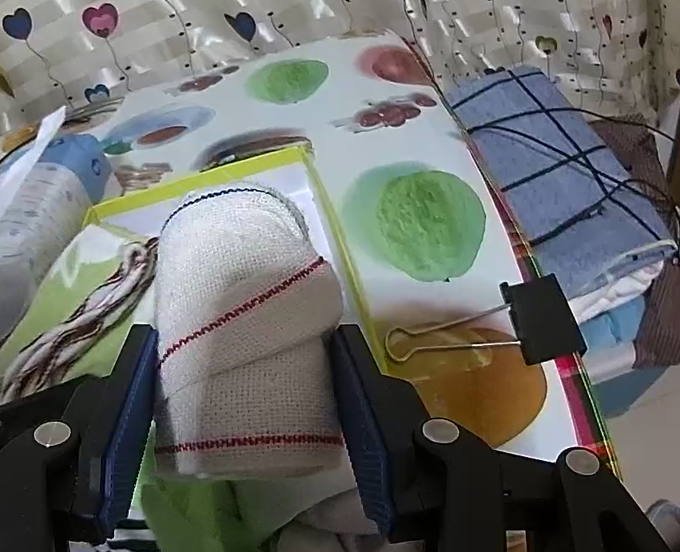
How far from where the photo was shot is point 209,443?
0.10 meters

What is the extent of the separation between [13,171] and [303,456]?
0.27 m

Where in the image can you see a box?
(314, 192)

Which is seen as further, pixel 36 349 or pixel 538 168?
pixel 538 168

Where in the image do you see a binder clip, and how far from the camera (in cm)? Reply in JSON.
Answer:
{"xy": [543, 318], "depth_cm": 23.0}

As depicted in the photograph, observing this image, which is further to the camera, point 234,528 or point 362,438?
point 234,528

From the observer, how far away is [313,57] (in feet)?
1.56

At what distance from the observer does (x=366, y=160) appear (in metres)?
0.34

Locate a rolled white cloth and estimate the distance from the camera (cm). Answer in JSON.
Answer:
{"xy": [243, 327], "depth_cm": 10.7}

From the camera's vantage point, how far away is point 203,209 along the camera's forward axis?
11.9cm

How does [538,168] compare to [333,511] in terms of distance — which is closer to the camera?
[333,511]

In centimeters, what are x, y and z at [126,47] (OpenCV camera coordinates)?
(-28.8, -31.6, 58.1)

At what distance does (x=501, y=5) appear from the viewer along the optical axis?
0.62m

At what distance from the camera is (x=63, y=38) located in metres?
0.54

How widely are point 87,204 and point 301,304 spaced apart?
25.0 centimetres

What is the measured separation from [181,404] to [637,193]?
600mm

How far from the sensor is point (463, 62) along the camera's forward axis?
0.67 metres

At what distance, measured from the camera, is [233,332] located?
10.6 cm

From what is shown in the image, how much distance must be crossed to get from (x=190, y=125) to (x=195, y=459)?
39.2 centimetres

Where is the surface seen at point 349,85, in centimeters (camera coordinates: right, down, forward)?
(1.3, -16.8, 41.7)
